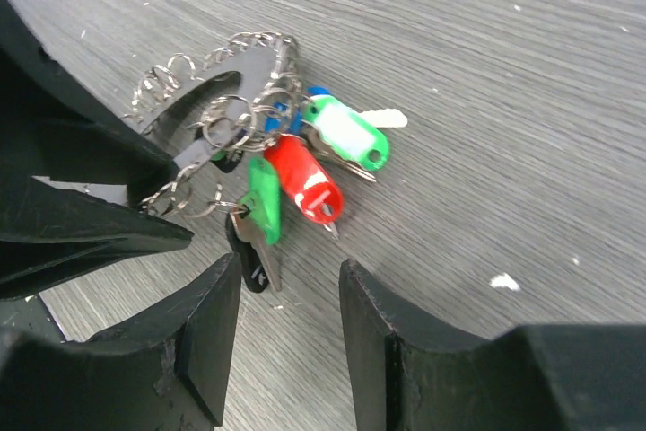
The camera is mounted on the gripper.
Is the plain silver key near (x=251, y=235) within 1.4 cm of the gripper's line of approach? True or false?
false
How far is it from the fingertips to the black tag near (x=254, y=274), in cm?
4.5 cm
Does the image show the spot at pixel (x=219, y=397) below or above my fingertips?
below
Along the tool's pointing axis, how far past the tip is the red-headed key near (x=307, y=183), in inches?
1.5 in
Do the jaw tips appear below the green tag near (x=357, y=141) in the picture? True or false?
true
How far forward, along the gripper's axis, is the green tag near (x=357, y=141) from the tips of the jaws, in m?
0.056 m
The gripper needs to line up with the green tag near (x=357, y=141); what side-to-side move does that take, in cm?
3.1 cm right
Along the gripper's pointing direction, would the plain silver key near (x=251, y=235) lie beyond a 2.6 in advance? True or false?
false
